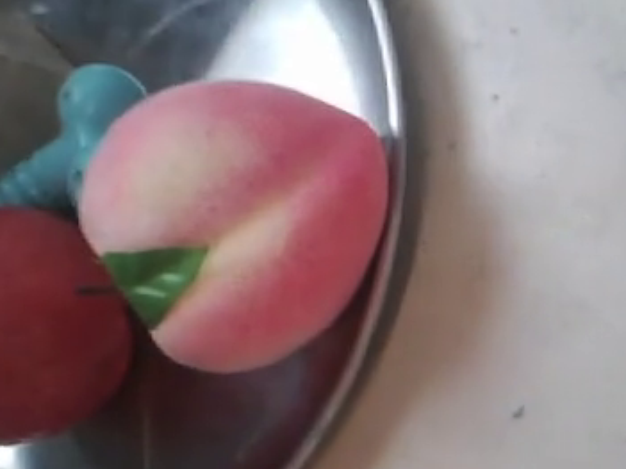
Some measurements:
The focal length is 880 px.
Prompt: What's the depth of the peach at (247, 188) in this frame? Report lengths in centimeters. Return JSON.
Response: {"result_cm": 19.7}

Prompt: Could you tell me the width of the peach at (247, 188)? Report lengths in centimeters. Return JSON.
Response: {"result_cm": 7.1}

